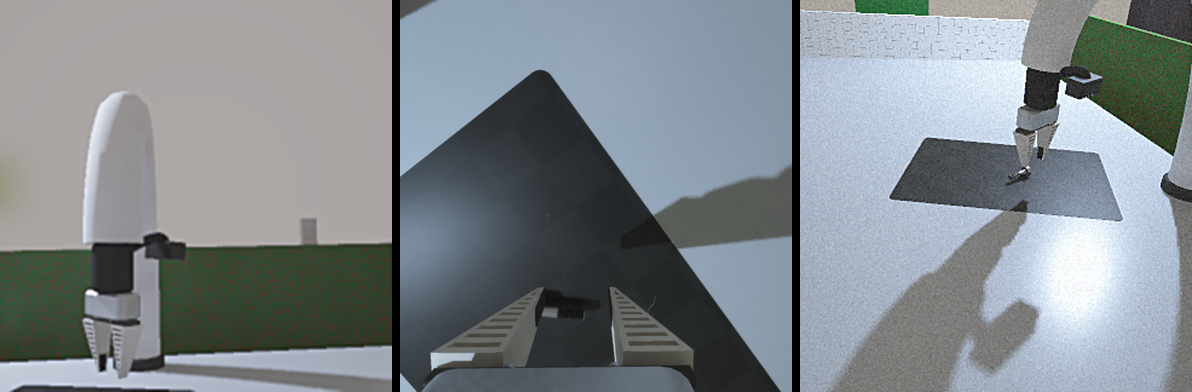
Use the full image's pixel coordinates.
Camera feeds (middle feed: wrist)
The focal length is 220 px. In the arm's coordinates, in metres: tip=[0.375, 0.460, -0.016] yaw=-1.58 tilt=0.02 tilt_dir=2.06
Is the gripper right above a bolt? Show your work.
Bolt: pixel (562, 312)
Where the gripper would land: (582, 261)
Offset right in the picture ≈ -0.016 m
Offset up in the picture ≈ -0.039 m
Picture right, in the arm's axes = (cos(yaw), sin(yaw)) = (cos(-1.58), sin(-1.58)) = (-0.009, -1.000)
Picture up, in the arm's axes = (-sin(yaw), cos(yaw)) = (1.000, -0.009)
Move = offset right * picture right + offset up * picture up = -0.016 * (-0.009, -1.000) + (-0.039) * (1.000, -0.009) = (-0.039, 0.016) m
Target = tip + move = (0.375, 0.460) + (-0.039, 0.016) = (0.336, 0.476) m
Length of the move = sqrt((-0.039)^2 + 0.016^2) = 0.042 m
Lined up (within 0.02 m)? 0.042 >= 0.02, so no
